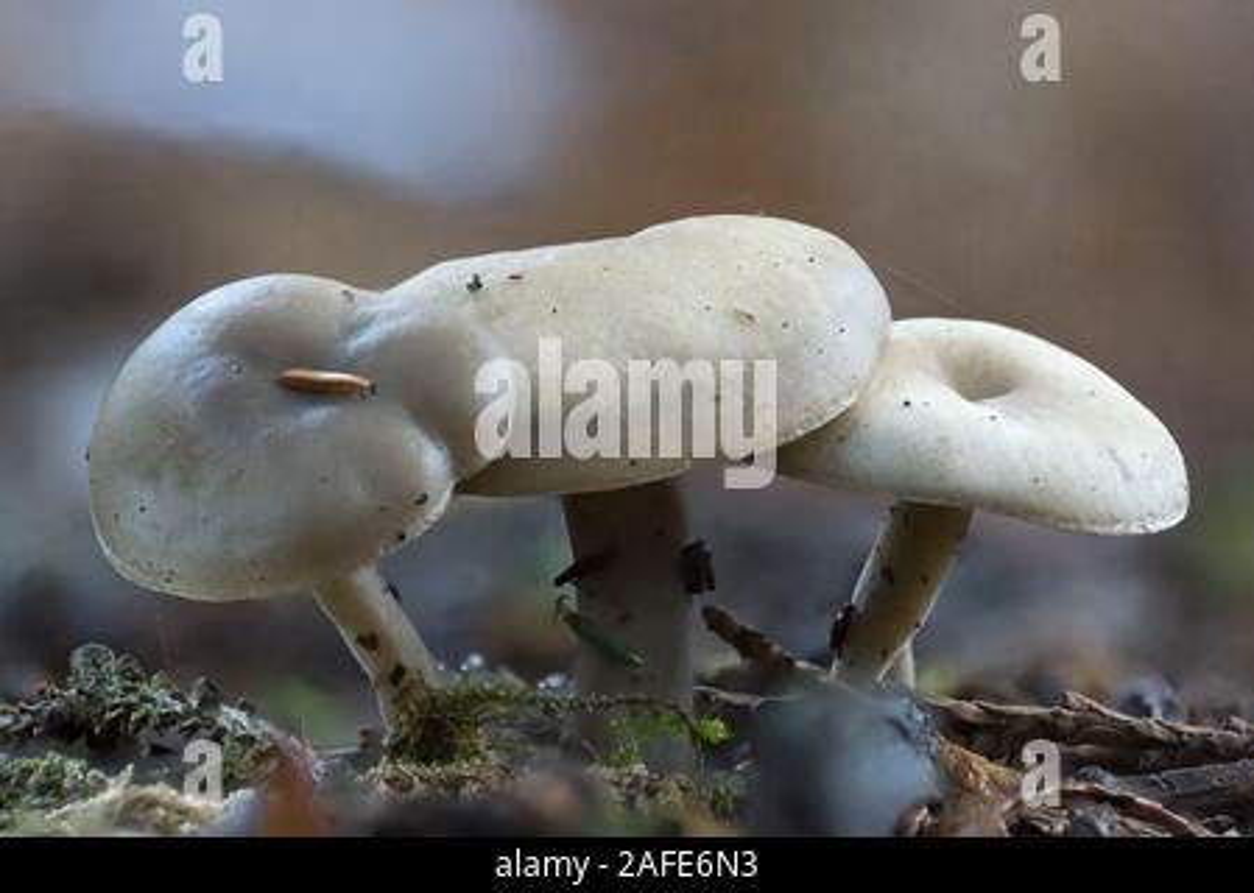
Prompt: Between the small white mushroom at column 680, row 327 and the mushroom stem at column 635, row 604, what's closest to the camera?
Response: small white mushroom

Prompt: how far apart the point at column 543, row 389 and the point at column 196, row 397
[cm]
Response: 3.4

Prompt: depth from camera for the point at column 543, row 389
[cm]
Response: 18.7

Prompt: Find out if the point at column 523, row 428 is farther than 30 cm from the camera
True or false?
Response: False.

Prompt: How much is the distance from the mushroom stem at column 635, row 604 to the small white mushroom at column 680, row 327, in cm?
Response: 4.2

